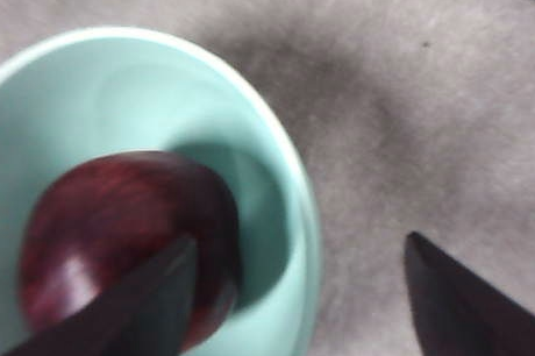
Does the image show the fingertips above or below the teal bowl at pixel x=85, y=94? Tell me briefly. The fingertips appear below the teal bowl at pixel x=85, y=94 in the image.
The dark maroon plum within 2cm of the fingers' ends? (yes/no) no
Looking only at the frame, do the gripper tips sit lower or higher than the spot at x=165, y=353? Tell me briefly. The gripper tips are higher in the frame.
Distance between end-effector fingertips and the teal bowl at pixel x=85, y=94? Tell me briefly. 8.8cm, roughly.
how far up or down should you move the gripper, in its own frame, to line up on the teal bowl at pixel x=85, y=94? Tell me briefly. It's 2.2cm up.
